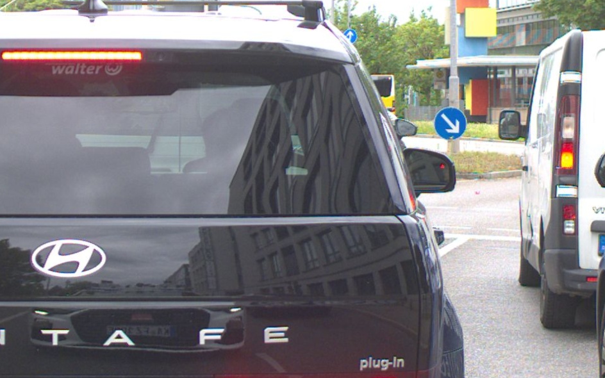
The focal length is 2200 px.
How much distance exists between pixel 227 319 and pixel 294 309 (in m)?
0.17

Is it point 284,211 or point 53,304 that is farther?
point 284,211

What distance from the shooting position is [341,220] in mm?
4887

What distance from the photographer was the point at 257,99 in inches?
195

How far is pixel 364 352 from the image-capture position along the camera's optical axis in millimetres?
4899

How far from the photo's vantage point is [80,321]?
4878mm

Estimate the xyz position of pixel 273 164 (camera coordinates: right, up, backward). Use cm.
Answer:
(-7, 5, -501)

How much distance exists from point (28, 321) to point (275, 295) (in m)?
0.55

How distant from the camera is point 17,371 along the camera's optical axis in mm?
4892

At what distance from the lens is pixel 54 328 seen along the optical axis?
467cm

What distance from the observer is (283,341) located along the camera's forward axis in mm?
4967

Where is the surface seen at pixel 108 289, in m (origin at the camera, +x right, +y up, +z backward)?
(-0.42, -0.22, -4.79)

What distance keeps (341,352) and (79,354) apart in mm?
583

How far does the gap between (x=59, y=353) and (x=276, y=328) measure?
0.49 m

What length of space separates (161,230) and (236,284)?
0.69 feet

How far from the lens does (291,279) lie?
4.91m

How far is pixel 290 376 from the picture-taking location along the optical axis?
4957 mm

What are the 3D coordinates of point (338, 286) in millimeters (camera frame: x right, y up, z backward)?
(82, -221, -5044)

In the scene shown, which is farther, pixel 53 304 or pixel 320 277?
pixel 320 277

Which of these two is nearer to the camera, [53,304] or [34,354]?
[53,304]

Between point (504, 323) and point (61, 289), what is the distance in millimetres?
10052
